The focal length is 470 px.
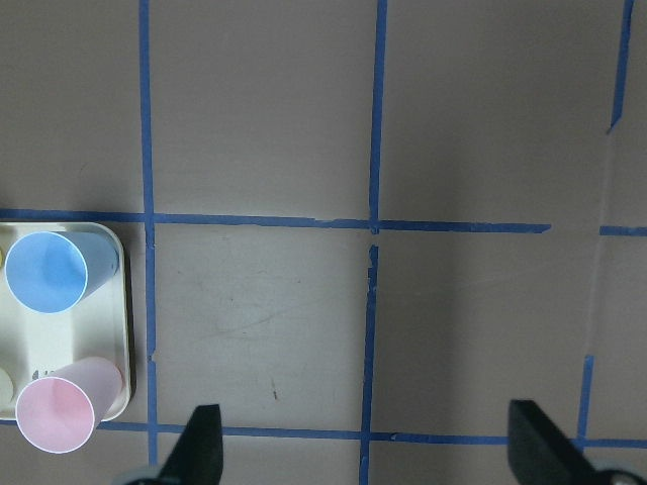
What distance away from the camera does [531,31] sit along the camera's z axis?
46.8cm

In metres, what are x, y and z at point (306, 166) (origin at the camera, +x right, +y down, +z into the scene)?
(-0.020, -0.082, 0.490)

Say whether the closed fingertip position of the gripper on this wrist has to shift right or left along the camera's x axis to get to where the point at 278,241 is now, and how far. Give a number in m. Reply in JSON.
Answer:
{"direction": "left", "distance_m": 0.064}

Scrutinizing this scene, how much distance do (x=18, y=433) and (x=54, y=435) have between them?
12.6cm

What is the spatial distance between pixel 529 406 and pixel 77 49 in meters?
0.524

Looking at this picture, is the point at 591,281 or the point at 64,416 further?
the point at 591,281

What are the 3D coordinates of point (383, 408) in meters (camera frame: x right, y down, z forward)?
(0.064, 0.184, 0.525)

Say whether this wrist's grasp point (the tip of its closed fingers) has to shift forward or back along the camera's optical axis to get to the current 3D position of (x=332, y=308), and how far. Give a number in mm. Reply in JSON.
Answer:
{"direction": "forward", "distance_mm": 350}

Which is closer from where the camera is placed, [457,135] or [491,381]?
[457,135]

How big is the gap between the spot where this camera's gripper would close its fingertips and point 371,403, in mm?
386

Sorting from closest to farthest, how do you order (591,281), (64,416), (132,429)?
1. (64,416)
2. (591,281)
3. (132,429)

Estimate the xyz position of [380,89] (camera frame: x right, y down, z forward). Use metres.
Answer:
(0.055, -0.158, 0.478)

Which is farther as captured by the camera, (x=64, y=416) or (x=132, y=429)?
(x=132, y=429)

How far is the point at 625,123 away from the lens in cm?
47.8

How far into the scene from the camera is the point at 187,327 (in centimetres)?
51.7

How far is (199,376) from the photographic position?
52.4 centimetres

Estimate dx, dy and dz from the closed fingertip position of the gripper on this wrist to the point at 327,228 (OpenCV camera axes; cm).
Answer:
(-1.2, -7.4, 33.8)

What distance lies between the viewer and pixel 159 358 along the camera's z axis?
20.56 inches

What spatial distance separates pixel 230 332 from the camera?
51.7cm

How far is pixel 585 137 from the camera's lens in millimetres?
481

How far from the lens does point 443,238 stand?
1.633 feet

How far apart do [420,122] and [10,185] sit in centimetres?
43.8

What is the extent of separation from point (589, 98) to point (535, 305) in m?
0.221

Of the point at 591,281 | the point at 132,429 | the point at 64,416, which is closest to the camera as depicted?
the point at 64,416

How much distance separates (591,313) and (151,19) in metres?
0.554

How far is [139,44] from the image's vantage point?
0.476m

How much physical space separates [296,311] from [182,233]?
14.9cm
